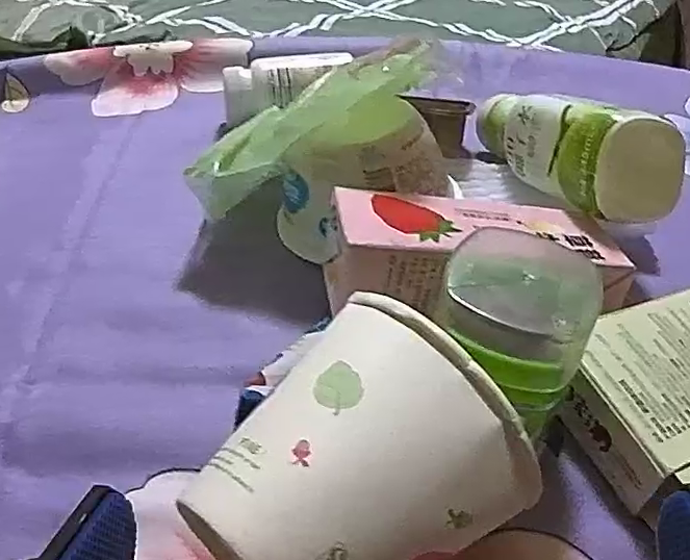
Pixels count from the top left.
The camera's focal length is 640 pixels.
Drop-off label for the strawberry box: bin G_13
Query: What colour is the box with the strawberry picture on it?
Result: Pink
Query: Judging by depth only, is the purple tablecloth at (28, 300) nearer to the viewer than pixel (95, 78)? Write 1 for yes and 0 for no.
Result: 1
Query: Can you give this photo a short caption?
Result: Paper cup, boxes and bottles on floral fabric
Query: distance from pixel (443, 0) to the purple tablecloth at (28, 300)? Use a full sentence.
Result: From pixel (443, 0) to the purple tablecloth at (28, 300) it is 125.0 centimeters.
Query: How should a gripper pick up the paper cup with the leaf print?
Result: Grip it gently so its thin paper sides don't get crushed.
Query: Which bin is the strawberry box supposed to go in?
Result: It should go in bin G_13.
